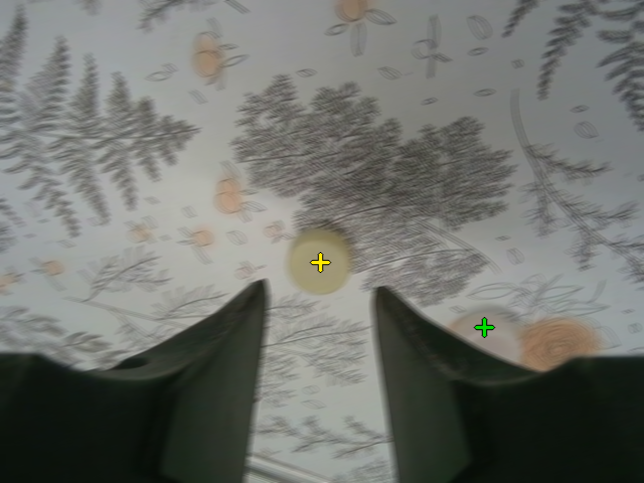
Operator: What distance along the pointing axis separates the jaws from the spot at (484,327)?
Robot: 1.3 centimeters.
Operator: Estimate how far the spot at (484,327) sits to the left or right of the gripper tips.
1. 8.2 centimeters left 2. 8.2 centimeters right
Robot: 2. 8.2 centimeters right
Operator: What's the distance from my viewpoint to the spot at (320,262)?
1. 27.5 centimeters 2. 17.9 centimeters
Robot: 2. 17.9 centimeters
